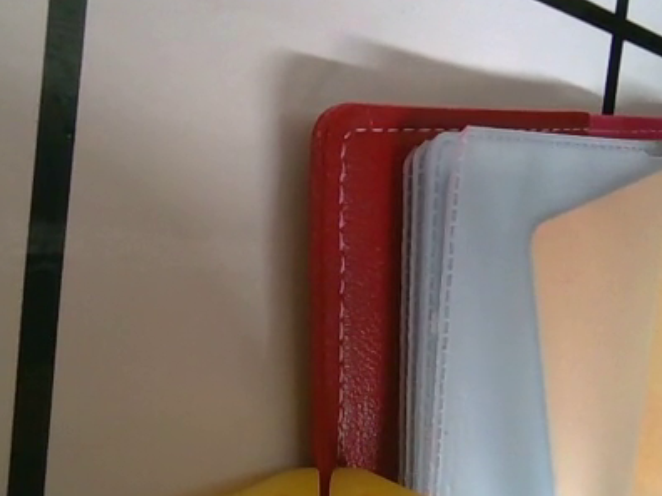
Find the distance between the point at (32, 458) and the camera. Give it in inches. 2.8in
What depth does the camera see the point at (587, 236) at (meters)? 0.102m
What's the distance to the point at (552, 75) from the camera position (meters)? 0.117m
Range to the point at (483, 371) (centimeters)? 9.2cm
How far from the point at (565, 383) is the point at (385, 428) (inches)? 1.2in
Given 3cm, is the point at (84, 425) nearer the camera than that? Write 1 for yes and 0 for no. 0
